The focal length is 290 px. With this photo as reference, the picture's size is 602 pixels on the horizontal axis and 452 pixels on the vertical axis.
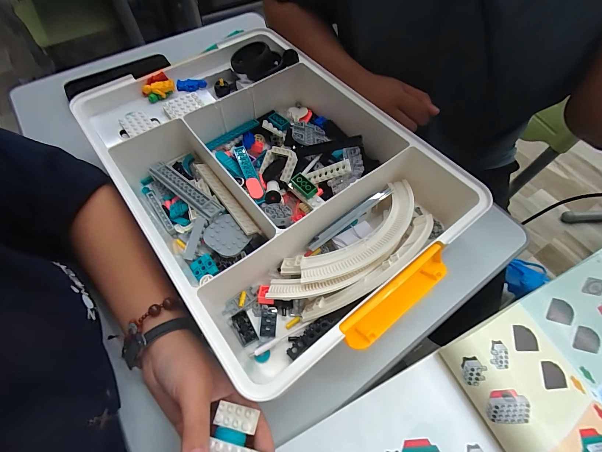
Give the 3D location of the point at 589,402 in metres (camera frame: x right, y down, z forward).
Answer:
(0.263, 0.161, 0.268)

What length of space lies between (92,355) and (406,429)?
0.901ft

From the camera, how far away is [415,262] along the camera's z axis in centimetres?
26.7

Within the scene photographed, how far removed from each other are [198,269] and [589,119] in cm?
53.4

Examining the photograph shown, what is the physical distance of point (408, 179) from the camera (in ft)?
1.23

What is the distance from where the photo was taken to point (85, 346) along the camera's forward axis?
0.23m

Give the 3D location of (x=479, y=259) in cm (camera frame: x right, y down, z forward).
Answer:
(21.3, 4.0, 35.2)

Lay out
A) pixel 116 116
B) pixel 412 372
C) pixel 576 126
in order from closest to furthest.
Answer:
pixel 412 372 → pixel 116 116 → pixel 576 126

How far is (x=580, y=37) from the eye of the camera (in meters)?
0.35

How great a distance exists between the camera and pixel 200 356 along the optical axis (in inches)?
9.71

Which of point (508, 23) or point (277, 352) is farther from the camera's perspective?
point (508, 23)

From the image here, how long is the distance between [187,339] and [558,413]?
32.5 cm

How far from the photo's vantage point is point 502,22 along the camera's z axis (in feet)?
1.33

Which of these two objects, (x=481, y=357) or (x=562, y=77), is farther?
(x=562, y=77)

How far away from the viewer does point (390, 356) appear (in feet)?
0.98

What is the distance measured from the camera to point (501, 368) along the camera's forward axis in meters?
0.26

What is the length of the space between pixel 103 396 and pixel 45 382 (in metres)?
0.05

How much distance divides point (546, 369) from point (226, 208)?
35.9 centimetres

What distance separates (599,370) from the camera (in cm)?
29.0

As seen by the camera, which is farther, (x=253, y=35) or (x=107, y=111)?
(x=253, y=35)

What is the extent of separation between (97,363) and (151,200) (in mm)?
187

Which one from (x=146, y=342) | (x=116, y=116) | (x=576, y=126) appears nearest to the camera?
(x=146, y=342)

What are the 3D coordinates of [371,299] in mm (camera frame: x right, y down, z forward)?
(61, 63, 254)
